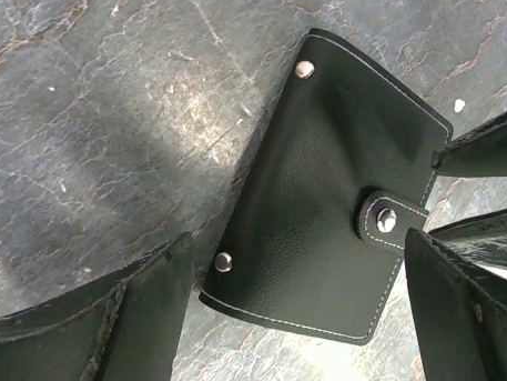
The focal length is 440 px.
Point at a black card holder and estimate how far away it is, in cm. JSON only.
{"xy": [310, 263], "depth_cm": 16.4}
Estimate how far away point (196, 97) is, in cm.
14.5
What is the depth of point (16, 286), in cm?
12.9
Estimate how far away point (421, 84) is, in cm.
19.4
